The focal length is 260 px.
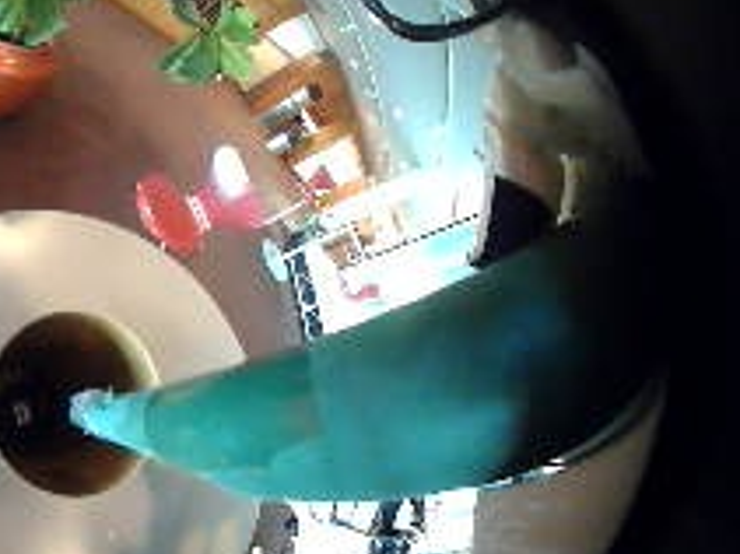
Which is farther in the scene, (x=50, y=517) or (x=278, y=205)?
(x=278, y=205)

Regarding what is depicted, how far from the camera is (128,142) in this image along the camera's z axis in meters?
1.39

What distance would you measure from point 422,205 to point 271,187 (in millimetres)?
3189

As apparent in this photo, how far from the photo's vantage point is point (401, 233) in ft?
20.16

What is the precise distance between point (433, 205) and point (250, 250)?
4.45 m

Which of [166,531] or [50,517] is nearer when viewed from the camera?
[50,517]

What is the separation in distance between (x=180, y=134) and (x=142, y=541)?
3482 millimetres

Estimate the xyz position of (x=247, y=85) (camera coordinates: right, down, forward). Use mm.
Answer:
(-2539, -5428, 6082)

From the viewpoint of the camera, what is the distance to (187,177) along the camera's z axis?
208.4 cm

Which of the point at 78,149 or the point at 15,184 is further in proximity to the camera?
the point at 78,149

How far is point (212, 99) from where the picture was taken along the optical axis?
4081 millimetres

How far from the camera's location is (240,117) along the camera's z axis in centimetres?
532.6

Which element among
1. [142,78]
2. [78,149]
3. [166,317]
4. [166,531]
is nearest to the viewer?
[166,531]

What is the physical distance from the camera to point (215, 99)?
432.8cm

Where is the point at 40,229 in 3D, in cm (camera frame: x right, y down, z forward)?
(-47.2, -10.6, 18.0)

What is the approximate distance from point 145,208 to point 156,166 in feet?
4.28

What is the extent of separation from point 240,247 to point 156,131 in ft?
5.01

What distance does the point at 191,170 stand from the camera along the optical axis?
2.22 m

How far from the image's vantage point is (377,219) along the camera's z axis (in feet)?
20.03

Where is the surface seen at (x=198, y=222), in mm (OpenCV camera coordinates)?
(-873, -330, 1212)

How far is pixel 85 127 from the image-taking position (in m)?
0.98

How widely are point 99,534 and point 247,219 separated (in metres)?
1.37

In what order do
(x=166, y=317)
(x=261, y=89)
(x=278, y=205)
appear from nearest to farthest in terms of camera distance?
(x=166, y=317)
(x=278, y=205)
(x=261, y=89)
